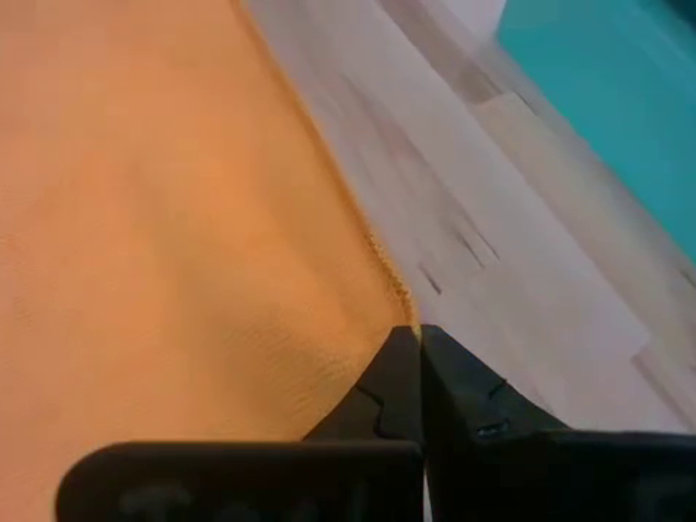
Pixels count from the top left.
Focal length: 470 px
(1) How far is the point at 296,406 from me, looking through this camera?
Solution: 6.7 inches.
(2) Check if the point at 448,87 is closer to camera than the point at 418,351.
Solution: No.
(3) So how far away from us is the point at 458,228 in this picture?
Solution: 8.8 inches.
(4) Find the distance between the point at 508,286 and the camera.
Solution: 8.5 inches.
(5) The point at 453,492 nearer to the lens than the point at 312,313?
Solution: Yes.
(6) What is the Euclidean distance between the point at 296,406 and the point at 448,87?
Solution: 7.6 inches.
